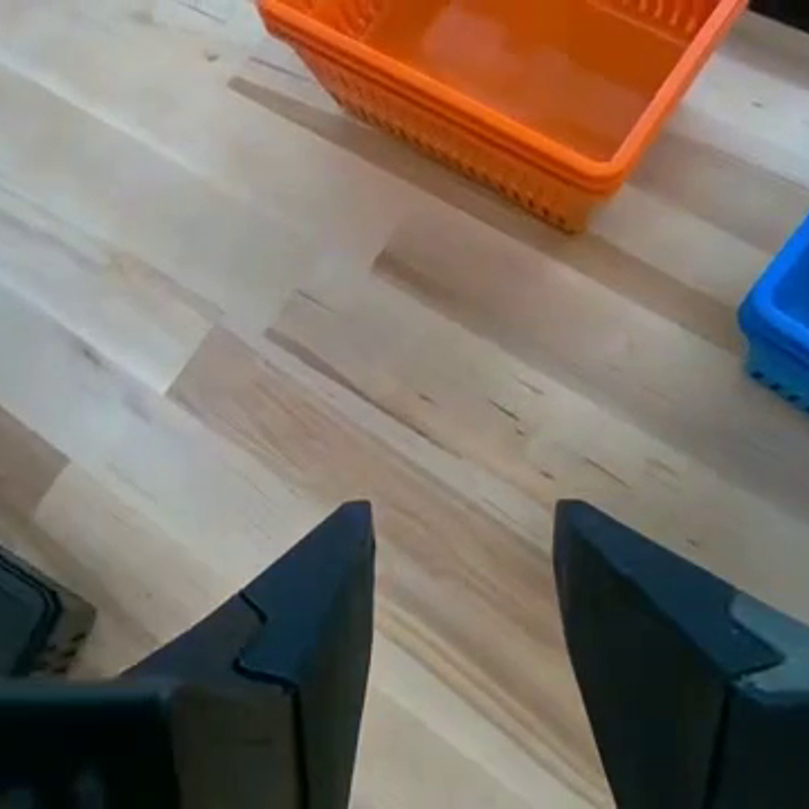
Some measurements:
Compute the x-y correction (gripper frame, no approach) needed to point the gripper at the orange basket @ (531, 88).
right 0.046 meters, then up 0.075 meters
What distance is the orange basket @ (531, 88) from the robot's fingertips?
0.266 meters
